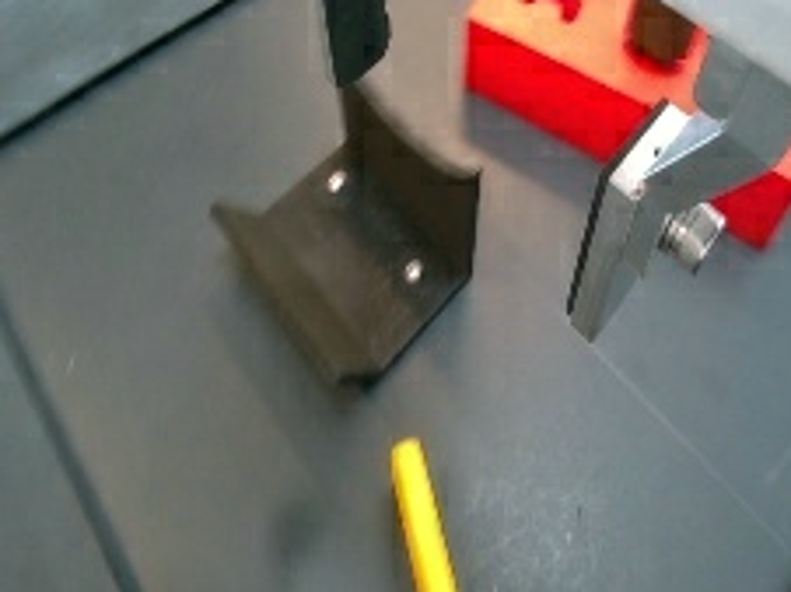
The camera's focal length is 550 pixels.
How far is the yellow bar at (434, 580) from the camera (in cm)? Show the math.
Physical span ≈ 1.5 cm
Edges: (417, 584), (451, 577)
Apparent span = √((451 − 417)² + (584 − 577)²) = 35 px
Distance = focal length × physical span / apparent span = 550 × 1.5 / 35 = 23.6 cm
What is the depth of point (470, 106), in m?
0.415
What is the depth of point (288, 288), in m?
0.309
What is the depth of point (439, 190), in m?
0.316
